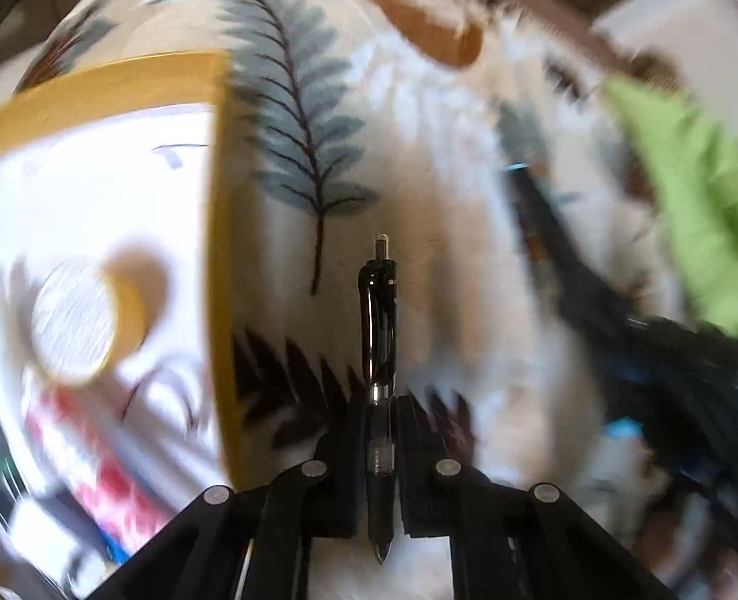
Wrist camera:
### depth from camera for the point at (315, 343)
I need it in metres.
The z-distance from the camera to the point at (315, 343) is 0.120 metres.

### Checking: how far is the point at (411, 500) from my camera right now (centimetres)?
The point at (411, 500) is at a depth of 6.4 centimetres.

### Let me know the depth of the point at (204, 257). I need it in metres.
The camera sees the point at (204, 257) at a depth of 0.106 metres.

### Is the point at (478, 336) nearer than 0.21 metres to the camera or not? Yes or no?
yes

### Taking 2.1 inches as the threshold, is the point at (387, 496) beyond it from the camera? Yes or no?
yes

